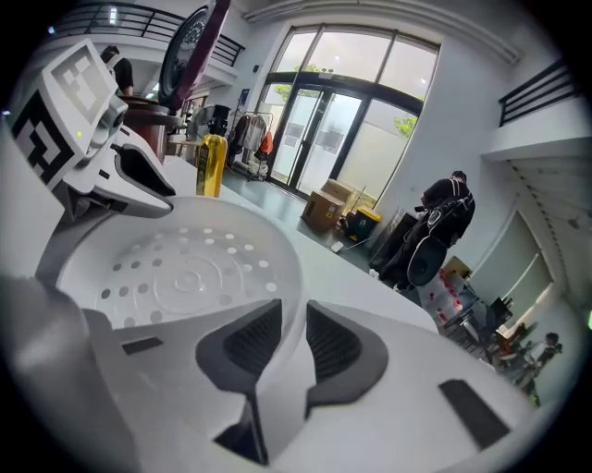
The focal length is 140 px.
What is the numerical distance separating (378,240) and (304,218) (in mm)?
1167

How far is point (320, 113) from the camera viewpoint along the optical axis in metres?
2.252

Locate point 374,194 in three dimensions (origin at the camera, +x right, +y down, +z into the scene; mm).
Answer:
(1411, -706, 2304)

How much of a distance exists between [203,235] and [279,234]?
100 millimetres

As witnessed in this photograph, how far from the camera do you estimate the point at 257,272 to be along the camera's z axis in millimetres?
144

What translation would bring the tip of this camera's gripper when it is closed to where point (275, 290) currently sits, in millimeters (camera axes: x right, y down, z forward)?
(-15, 5, 26)

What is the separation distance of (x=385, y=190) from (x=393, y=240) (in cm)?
100.5

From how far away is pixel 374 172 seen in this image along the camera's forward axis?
2.192m

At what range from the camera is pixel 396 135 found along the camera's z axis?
5.887 ft

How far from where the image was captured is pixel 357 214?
201.5 cm

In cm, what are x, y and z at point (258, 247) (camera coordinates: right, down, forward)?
(-4.4, 1.6, 15.7)

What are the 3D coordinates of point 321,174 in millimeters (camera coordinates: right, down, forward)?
(504, -1205, 2694)

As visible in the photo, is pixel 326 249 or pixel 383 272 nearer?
pixel 326 249

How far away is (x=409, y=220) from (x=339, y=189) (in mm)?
1178

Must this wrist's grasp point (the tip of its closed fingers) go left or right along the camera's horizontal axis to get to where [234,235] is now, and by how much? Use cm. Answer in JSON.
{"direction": "left", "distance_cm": 7.0}

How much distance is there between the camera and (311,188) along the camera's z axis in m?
2.907

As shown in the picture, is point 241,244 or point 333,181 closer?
point 241,244

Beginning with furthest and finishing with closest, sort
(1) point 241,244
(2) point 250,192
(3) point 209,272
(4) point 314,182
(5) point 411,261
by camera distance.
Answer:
(4) point 314,182 → (2) point 250,192 → (5) point 411,261 → (1) point 241,244 → (3) point 209,272

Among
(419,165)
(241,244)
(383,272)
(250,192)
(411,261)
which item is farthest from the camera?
(250,192)

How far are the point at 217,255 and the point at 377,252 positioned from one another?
73.24 inches

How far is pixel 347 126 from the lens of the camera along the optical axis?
7.004ft

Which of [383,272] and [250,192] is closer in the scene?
[383,272]

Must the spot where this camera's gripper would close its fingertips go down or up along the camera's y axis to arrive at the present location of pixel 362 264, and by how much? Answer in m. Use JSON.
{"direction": "down", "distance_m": 0.358}

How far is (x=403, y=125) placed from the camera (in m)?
1.665

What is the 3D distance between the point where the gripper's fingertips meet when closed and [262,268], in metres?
0.052

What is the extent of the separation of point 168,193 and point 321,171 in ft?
9.454

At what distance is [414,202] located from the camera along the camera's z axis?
1774mm
